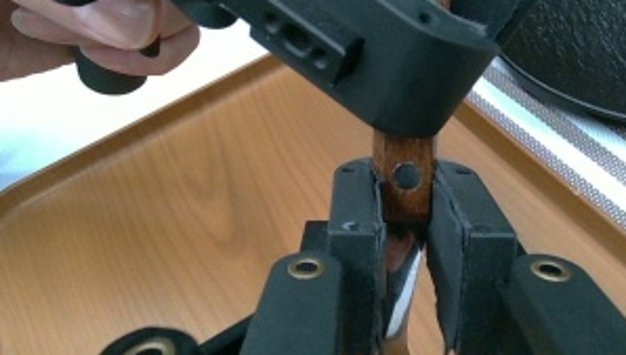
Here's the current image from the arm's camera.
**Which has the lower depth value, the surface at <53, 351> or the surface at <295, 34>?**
surface at <295, 34>

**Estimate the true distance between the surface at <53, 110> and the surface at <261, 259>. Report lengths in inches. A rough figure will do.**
8

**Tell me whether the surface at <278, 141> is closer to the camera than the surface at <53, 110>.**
Yes.

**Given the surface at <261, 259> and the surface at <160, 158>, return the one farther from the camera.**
surface at <160, 158>

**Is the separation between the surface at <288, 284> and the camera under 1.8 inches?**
No.

